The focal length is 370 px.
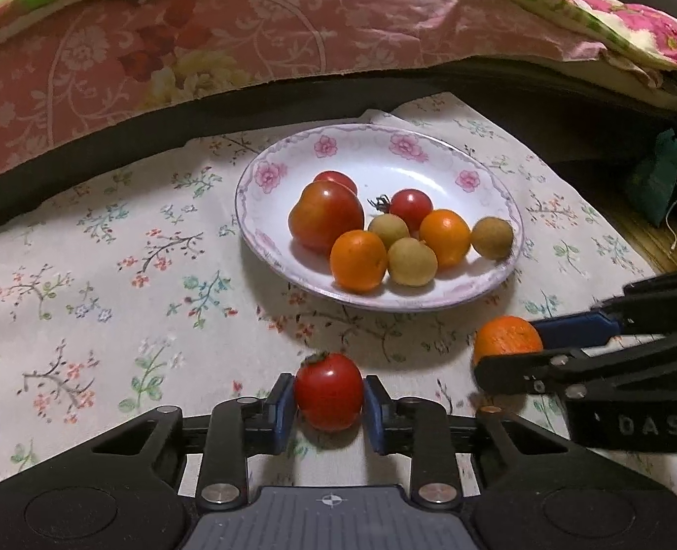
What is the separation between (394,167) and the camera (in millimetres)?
287

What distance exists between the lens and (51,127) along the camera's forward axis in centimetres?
22.0

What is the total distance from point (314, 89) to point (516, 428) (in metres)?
0.332

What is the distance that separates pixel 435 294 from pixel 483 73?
1.163ft

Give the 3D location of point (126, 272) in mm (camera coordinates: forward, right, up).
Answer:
(210, -137, 3)

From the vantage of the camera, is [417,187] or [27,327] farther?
[417,187]

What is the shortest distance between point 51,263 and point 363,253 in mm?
225

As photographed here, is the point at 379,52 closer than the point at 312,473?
No

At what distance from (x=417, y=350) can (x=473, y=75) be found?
1.212ft

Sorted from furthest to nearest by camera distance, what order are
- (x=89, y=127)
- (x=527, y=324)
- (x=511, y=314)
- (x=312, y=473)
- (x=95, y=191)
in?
(x=95, y=191)
(x=89, y=127)
(x=511, y=314)
(x=527, y=324)
(x=312, y=473)

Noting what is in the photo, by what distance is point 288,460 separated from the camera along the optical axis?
0.149m

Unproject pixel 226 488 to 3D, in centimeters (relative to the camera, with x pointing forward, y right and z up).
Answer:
(6.0, -2.2, -4.1)

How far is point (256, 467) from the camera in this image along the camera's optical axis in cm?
14.6

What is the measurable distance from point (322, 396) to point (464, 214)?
17.8 cm

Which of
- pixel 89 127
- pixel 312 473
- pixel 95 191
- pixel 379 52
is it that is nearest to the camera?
pixel 312 473

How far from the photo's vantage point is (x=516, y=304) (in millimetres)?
215

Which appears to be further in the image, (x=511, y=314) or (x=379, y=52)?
(x=379, y=52)

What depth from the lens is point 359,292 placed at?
20.0cm

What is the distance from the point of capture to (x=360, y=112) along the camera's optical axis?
0.359 meters

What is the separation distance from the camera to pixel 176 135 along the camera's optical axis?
292 mm

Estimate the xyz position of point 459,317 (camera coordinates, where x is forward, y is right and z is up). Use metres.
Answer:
(0.205, 0.070, -0.024)

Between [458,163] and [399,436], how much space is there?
23.1 centimetres

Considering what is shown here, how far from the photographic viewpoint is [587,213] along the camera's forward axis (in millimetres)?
291
